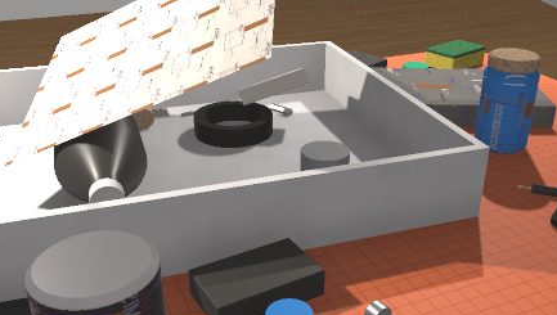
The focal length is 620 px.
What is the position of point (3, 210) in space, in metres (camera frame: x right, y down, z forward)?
(-0.273, 0.053, 0.622)

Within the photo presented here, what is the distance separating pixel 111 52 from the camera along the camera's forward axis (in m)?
0.661

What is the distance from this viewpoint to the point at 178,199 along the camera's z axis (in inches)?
19.62

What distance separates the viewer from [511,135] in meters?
0.722

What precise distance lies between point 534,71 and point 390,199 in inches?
10.45

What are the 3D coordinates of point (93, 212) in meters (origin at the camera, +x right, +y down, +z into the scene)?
(-0.142, 0.043, 0.480)

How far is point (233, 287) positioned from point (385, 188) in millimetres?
173

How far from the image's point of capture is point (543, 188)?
64.2 centimetres

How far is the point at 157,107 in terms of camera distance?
0.872 m

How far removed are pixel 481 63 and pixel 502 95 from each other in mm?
382

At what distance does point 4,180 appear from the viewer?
679 millimetres

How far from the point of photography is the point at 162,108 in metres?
0.873

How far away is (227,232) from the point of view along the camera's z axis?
0.525 metres

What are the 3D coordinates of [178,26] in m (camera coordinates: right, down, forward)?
(-0.099, -0.130, 0.623)

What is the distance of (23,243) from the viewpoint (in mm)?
473

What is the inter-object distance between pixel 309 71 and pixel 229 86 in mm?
122
